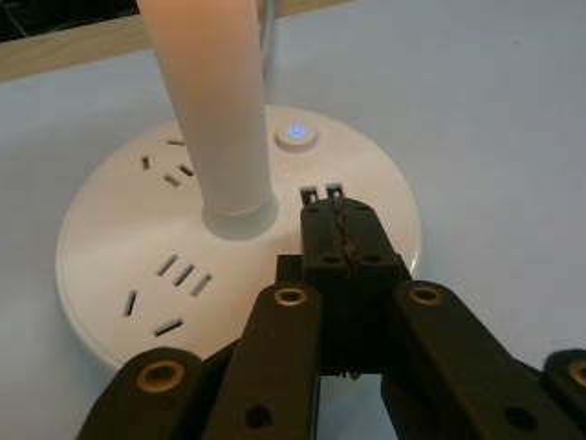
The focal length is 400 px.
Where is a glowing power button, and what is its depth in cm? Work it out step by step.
Position in the image: (295, 134)
Edges: (275, 137), (317, 137)
Apparent size = 317 - 275 = 42 px
Physical size: about 1.5 cm
Distance from the camera = focal length * physical size / apparent size = 400 * 1.5 / 42 = 14.3 cm
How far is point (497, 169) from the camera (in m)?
0.18
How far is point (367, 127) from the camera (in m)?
0.20
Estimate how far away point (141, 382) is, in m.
0.06
